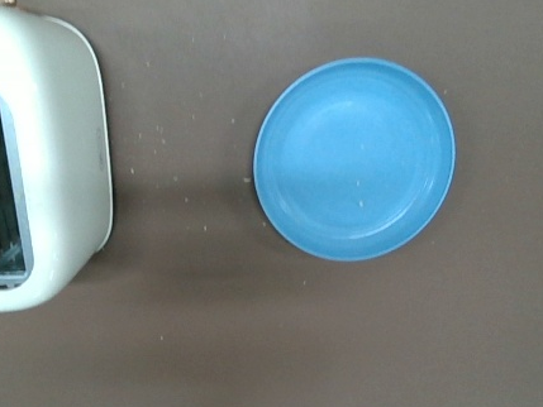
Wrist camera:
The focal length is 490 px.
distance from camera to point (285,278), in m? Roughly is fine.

0.54 meters

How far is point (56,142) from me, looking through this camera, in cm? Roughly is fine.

34 centimeters

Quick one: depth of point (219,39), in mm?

477 millimeters

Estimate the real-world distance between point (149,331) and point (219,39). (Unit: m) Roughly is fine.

0.32 meters

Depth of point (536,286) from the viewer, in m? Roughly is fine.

0.57 meters

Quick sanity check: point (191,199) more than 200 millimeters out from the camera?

Yep

